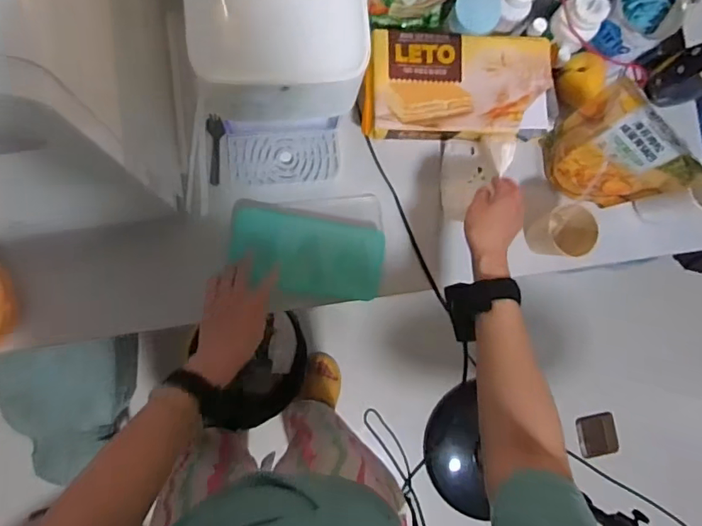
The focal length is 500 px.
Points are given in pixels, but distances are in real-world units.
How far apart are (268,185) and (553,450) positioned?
473 millimetres

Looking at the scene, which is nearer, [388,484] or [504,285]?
[504,285]

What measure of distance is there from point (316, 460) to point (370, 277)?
0.863 ft

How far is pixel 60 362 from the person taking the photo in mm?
1056

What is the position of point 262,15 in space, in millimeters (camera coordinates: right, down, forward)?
(-76, -213, 433)

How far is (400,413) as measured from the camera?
1.346m

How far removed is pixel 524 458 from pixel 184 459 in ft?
2.256

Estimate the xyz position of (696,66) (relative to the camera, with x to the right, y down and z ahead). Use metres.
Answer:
(0.473, -0.270, 0.689)

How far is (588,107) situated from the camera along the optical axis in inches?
25.30

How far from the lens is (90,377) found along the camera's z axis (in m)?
1.069

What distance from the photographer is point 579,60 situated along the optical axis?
0.723 meters

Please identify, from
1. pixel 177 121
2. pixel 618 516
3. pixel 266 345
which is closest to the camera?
pixel 177 121

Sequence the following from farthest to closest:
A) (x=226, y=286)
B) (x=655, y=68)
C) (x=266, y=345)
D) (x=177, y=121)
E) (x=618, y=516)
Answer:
(x=266, y=345), (x=618, y=516), (x=655, y=68), (x=177, y=121), (x=226, y=286)

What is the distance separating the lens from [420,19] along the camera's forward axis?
72.5 centimetres

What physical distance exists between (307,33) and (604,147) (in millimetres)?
418

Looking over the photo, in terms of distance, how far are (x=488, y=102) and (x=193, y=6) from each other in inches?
16.69

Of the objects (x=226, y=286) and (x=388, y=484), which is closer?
(x=226, y=286)

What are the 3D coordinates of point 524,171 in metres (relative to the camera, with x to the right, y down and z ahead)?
(0.260, -0.137, 0.750)

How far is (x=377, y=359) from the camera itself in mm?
1360

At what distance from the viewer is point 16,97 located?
1.006 ft

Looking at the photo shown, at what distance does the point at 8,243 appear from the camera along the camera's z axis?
645 millimetres

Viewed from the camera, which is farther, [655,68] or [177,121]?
[655,68]

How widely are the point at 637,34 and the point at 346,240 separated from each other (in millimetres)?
481
